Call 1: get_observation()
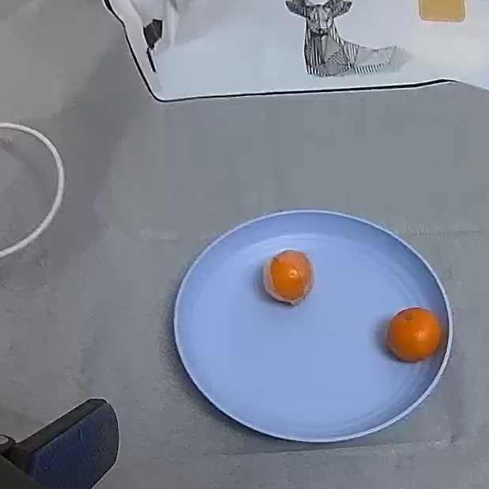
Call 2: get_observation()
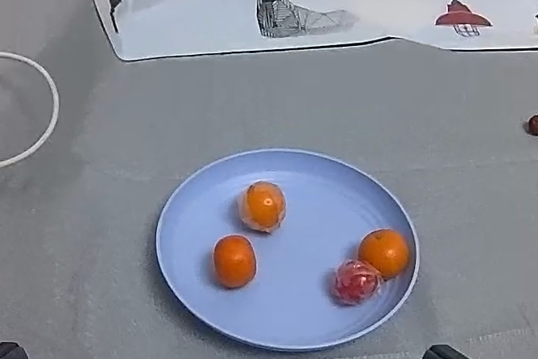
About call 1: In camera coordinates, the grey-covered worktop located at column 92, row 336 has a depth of 15.3 inches.
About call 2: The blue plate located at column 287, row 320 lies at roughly 16.5 inches from the camera.
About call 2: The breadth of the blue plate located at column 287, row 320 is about 7.7 inches.
